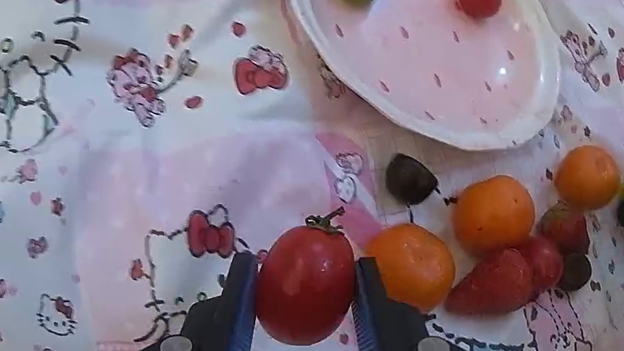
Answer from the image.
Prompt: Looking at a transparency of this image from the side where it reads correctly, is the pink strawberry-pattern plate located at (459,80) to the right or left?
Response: right

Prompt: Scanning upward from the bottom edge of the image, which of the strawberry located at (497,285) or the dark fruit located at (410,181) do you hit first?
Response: the strawberry

